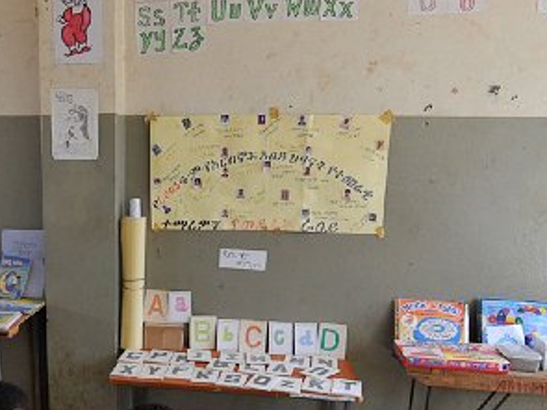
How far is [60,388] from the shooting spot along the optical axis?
9.60 ft

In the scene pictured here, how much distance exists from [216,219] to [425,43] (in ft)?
4.06

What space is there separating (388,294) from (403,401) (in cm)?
55

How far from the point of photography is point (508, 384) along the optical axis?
8.89 feet

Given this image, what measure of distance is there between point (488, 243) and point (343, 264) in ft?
2.17

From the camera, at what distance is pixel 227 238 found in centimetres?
305

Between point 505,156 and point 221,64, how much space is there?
4.49 feet

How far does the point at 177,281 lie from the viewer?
10.1 ft

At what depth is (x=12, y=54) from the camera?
2.96m

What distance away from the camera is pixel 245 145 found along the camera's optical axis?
2987mm

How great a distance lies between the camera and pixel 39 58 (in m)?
2.85

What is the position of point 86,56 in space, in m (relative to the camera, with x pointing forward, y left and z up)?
(2.79, 0.90, 0.70)

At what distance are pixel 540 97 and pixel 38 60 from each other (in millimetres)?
2366

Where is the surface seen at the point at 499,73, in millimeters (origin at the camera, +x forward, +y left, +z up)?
(3022, -959, 573)

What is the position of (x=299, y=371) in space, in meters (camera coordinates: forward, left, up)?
(2.83, -0.09, -0.78)

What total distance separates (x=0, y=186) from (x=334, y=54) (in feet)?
5.92

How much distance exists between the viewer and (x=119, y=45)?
286cm

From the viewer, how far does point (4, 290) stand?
298 cm
